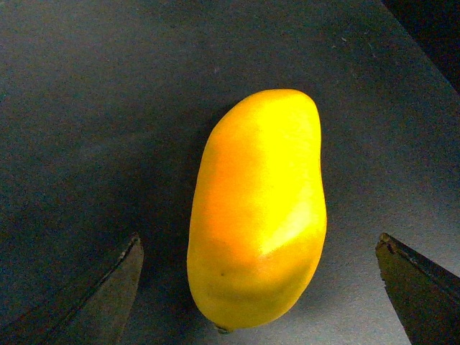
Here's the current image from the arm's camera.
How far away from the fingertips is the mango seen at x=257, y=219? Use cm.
That's about 1.0 cm.
